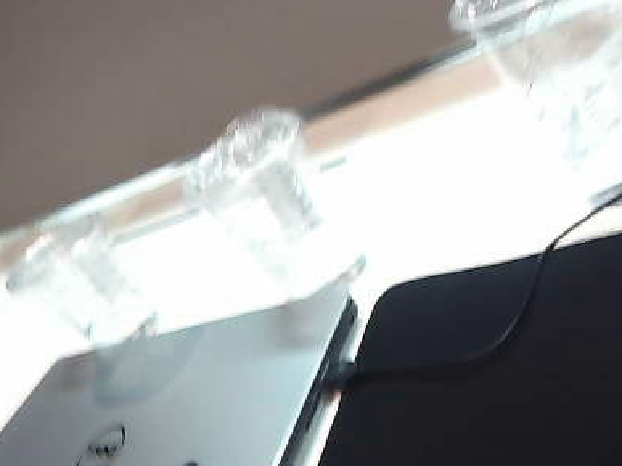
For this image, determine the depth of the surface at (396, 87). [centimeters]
~77 centimeters
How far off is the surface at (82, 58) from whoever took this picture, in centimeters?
~88 centimeters
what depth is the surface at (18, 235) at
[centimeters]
~123 centimeters
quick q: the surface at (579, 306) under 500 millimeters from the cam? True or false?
true
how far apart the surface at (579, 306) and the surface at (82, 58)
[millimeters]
~707 millimeters
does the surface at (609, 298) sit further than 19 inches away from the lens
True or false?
false
